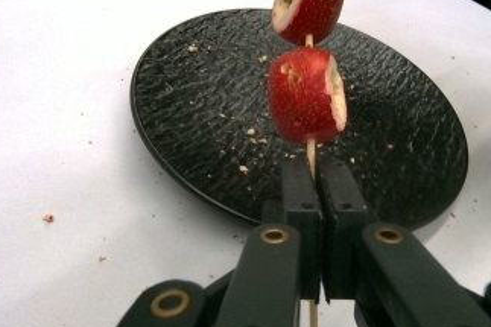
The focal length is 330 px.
For a two-finger grasp, how wide is the red fruit @ <307, 108>? In mm, please. Leave out the unit.
22

Which is nearer in depth, the black textured plate @ <216, 145> or the red fruit @ <307, 108>?
red fruit

